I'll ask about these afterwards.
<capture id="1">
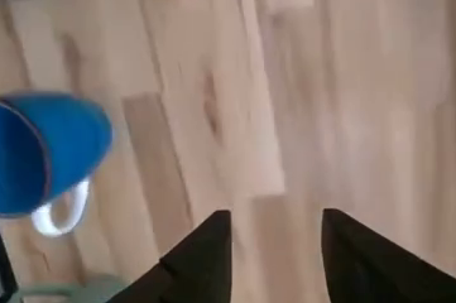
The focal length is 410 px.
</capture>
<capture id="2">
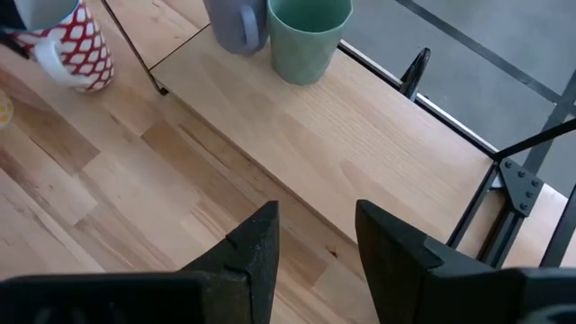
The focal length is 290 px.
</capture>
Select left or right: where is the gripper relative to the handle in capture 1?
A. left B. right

B. right

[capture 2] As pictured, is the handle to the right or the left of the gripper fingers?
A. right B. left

B. left

